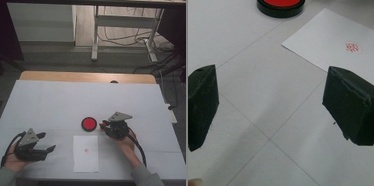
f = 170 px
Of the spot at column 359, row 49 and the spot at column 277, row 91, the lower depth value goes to the spot at column 277, row 91.
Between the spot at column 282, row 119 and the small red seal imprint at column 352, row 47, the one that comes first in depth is the spot at column 282, row 119.
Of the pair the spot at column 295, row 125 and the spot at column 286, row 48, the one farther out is the spot at column 286, row 48.
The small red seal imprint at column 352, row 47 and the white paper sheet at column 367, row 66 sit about 30 mm from each other.
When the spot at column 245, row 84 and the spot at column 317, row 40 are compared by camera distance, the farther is the spot at column 317, row 40.
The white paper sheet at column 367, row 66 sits 199 mm from the camera.
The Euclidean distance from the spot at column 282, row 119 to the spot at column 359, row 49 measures 133 mm.
